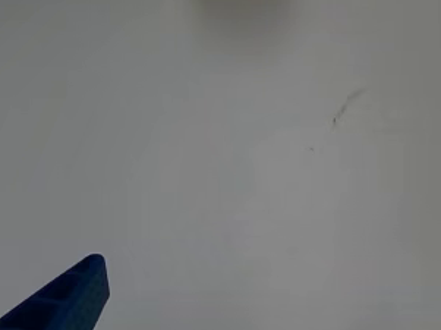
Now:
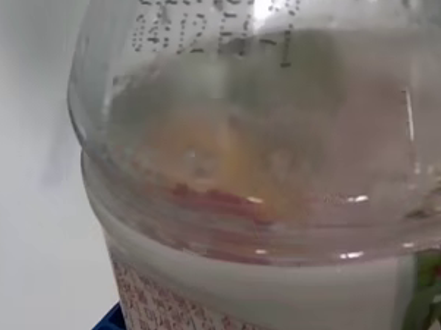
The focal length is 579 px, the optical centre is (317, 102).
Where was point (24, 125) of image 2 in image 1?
out of view
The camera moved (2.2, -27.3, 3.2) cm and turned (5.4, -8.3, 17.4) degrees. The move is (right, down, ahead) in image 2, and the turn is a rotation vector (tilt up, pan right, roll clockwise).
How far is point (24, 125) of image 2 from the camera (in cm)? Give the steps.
Match in image 1: out of view, so can't triangulate
Depth: about 50.2 cm
